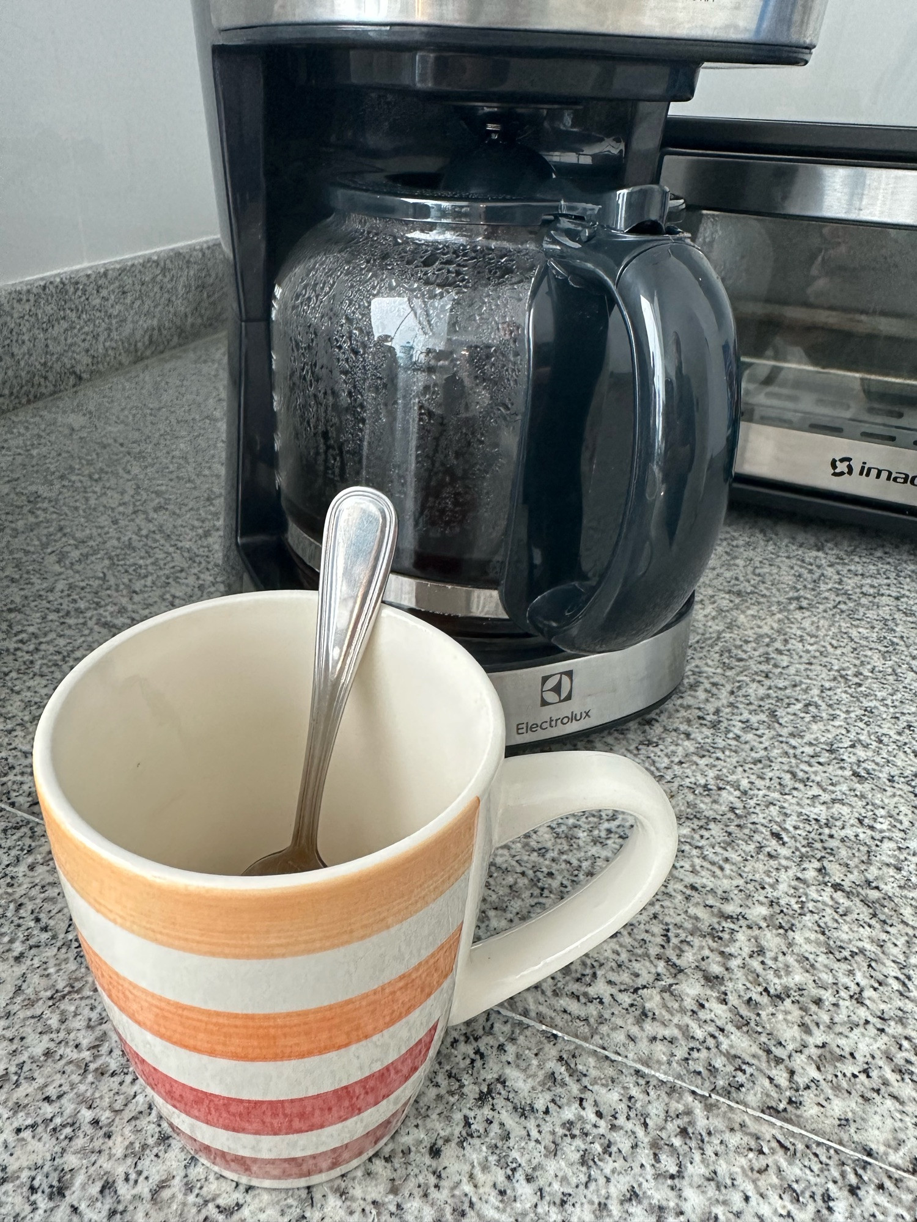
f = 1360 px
Please compute the straight-line distance between the carafe handle at (621, 437) and the carafe lid at (501, 209).
[1] 10.9 cm
[2] 7.7 cm
2

Which is farther away in this picture, the spot at (100, 607) or the glass coffee carafe at (513, 395)?
[1] the spot at (100, 607)
[2] the glass coffee carafe at (513, 395)
1

How far off is the carafe lid at (501, 209) from whoever took this picture?
[1] 38.4 cm
[2] 8.3 cm
[3] 17.9 cm
1

